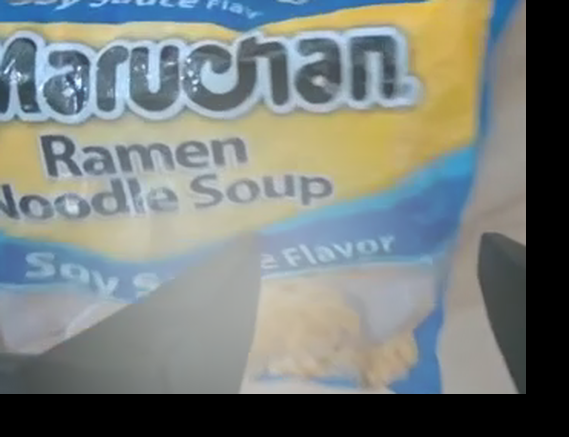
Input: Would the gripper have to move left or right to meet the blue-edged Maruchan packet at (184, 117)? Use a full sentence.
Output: The side of the gripper that the blue-edged Maruchan packet at (184, 117) is on is the left.
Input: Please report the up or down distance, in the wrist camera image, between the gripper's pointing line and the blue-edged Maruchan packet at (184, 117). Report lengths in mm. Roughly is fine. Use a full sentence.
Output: Seen from the wrist camera, the blue-edged Maruchan packet at (184, 117) sits off the gripper axis vertically, at 35 millimeters up.
